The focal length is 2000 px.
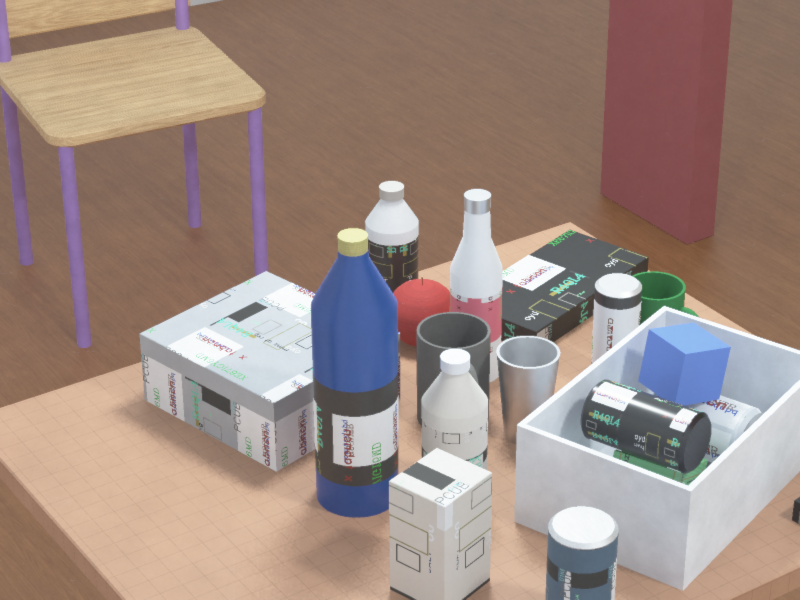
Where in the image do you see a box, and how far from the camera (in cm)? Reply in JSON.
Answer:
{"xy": [560, 284], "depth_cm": 247.1}

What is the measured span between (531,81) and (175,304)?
4.526 ft

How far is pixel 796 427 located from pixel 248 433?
1.930 feet

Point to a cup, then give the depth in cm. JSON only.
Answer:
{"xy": [525, 378], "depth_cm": 216.3}

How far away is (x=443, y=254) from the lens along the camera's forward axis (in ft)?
13.963

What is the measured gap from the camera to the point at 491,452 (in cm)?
220.6

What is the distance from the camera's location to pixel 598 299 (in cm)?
225.9

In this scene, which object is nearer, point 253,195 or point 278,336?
point 278,336

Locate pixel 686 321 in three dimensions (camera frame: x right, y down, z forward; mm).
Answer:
(318, 24, 2226)

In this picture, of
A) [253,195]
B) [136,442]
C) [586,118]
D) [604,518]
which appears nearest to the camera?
[604,518]

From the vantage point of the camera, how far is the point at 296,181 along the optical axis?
4.566 meters

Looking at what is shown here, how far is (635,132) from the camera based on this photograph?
4.324m

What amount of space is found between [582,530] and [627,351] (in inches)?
14.13

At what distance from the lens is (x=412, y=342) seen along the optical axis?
2378 millimetres

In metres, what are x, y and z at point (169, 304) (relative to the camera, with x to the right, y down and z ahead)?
(-0.469, 0.009, 4.075)

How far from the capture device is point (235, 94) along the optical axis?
151.71 inches

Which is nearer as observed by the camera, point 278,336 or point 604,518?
point 604,518

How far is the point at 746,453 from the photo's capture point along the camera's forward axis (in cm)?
202.4

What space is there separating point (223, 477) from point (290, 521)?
11.2 centimetres
